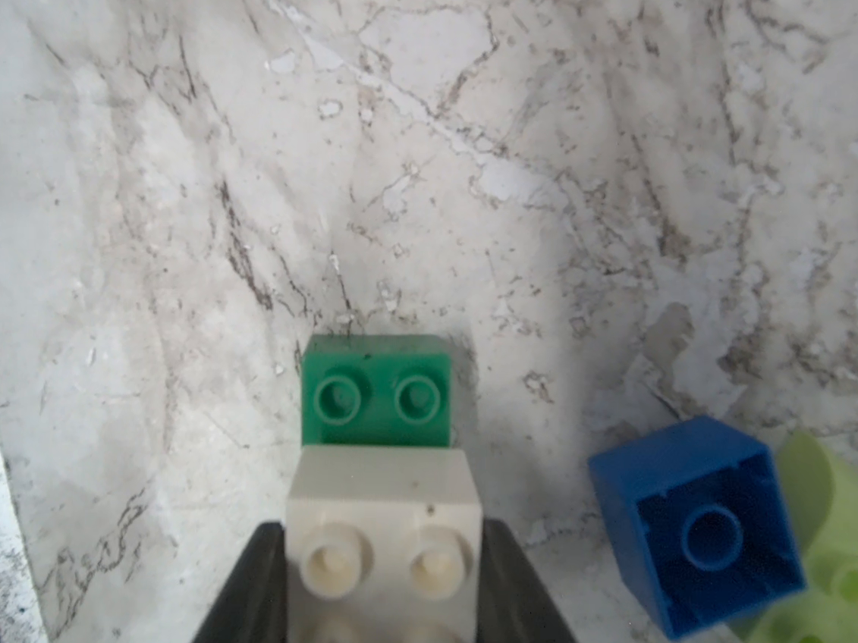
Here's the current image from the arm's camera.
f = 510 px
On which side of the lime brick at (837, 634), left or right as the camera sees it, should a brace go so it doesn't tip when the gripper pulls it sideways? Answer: Left
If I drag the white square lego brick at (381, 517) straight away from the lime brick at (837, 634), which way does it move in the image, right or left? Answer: Left
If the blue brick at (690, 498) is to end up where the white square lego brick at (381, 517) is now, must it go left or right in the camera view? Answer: Left
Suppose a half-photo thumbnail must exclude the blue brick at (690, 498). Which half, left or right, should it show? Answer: Left
